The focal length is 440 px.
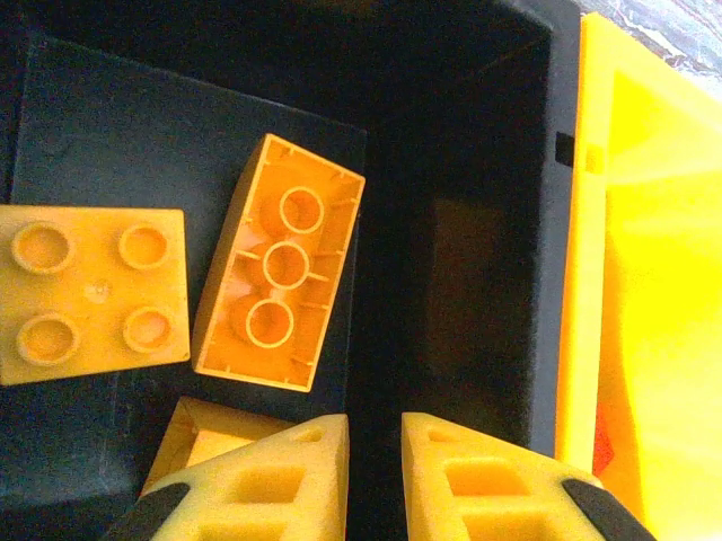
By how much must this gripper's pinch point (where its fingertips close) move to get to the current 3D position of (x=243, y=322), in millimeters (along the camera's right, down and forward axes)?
(-33, -22, 22)

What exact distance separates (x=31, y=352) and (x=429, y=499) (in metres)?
0.071

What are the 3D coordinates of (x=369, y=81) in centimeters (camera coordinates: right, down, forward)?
(0.1, -5.2, 12.1)

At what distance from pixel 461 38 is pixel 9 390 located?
13.4 centimetres

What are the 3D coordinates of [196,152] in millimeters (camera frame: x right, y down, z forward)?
(-49, -34, 128)

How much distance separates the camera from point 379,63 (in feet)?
0.366

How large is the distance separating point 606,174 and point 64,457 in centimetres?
14.9

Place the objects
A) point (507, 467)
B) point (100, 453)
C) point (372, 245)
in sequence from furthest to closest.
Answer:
1. point (372, 245)
2. point (100, 453)
3. point (507, 467)

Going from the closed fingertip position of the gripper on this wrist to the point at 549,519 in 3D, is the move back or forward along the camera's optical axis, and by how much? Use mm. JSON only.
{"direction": "back", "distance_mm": 38}

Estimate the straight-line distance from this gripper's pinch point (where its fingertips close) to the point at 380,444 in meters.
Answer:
0.044

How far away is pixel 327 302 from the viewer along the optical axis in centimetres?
12.1

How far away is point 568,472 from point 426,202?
0.080 metres

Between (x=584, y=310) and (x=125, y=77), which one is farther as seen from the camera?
(x=125, y=77)

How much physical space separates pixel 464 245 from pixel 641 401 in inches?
5.19

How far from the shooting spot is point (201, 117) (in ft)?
0.421

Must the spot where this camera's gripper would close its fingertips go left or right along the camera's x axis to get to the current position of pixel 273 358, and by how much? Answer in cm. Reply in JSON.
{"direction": "left", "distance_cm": 2.7}

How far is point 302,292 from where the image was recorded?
0.413 ft

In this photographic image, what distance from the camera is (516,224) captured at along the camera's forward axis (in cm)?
9.8

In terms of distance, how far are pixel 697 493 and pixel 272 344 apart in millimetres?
174

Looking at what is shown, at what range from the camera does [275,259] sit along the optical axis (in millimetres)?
121

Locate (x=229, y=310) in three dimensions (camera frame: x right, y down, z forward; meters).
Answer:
(-0.036, 0.010, 0.118)

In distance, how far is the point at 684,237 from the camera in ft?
0.578

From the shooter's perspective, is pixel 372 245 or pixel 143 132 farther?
pixel 372 245

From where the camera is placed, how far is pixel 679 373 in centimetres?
17.4

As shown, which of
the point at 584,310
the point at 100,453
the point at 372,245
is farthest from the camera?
the point at 372,245

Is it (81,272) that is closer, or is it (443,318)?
(81,272)

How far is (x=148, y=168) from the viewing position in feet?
0.398
